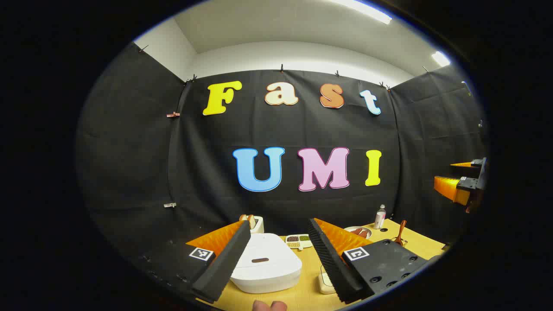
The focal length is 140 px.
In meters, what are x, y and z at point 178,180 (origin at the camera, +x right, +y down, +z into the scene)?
(-0.712, 0.181, 0.801)

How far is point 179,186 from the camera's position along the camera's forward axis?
0.802 metres

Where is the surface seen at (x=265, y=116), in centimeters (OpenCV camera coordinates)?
(-8.1, -31.7, 89.3)

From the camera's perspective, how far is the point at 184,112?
881mm

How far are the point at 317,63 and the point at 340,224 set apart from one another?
5.087 ft

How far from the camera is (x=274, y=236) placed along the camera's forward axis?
53.4cm

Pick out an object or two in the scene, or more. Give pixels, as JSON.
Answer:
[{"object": "white rice cooker", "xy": [267, 268]}, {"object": "spoon", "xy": [398, 238]}]

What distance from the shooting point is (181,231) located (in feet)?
2.310

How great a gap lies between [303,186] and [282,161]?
0.757 ft

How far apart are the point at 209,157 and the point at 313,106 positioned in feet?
2.719

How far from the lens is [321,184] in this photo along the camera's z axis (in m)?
0.858

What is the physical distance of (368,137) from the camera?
86.8 cm

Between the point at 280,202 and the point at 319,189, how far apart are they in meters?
0.269

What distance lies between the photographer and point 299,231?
836mm

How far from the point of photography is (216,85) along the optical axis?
2.969 ft
